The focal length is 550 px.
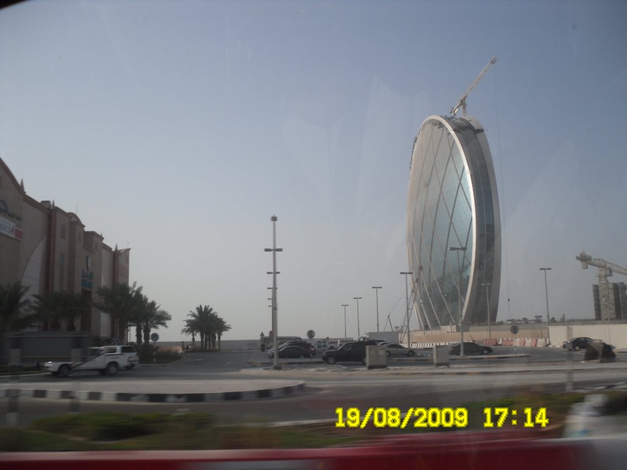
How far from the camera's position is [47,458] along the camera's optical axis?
13.7 feet

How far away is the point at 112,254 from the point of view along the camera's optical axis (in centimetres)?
4062

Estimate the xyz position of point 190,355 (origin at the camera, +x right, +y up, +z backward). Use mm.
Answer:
(-9449, -9261, -41969)

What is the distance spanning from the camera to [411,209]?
262 ft

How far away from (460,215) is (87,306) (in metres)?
45.5

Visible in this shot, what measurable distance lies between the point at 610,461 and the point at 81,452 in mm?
4091

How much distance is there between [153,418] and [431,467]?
2984 millimetres

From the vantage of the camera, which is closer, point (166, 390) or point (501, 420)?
point (501, 420)

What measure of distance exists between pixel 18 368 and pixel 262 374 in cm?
1451

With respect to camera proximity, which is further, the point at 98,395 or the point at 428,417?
the point at 98,395

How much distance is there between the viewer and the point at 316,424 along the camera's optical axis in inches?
226

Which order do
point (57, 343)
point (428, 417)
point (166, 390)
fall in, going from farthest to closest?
point (166, 390)
point (57, 343)
point (428, 417)

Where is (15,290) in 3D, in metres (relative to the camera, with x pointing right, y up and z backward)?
(-15.39, -2.86, -28.17)

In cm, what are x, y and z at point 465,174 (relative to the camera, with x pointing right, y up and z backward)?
(1824, 733, -6562)

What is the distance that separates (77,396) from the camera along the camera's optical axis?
7.34 metres

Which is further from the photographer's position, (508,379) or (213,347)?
(213,347)

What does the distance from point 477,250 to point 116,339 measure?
1608 inches

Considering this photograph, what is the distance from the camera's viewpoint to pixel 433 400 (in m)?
7.39

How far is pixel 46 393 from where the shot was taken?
32.5 ft

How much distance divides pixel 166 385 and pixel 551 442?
37.8ft

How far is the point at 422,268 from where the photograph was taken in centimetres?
7094

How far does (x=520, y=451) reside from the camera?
4.13m

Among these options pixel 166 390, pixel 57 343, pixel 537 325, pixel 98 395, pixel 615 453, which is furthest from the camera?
pixel 537 325
